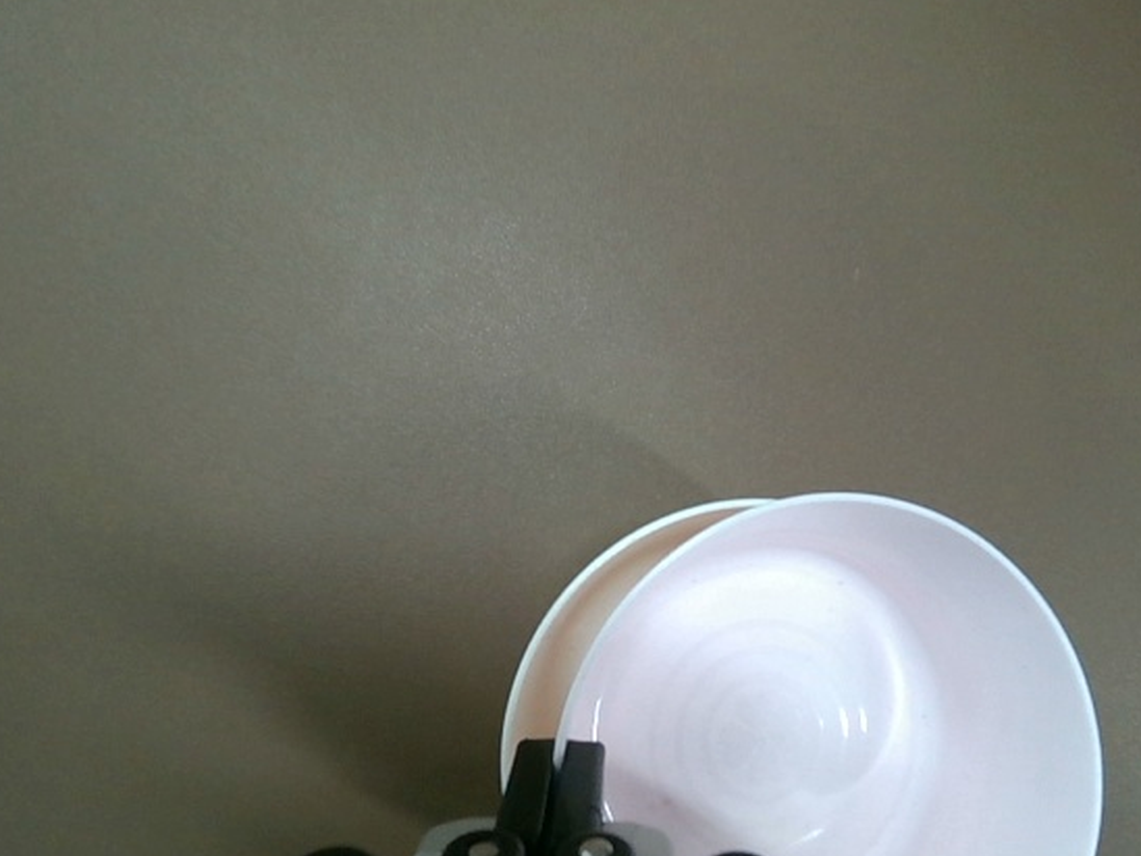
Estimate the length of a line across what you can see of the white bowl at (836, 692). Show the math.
Actual span ≈ 10.9 cm
Edge pixels: (610, 619), (1100, 796)
Span in pixels = √((1100 − 610)² + (796 − 619)²) = 521 px
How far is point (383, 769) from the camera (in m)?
0.221
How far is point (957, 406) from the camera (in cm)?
23.9
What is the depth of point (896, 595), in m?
0.188
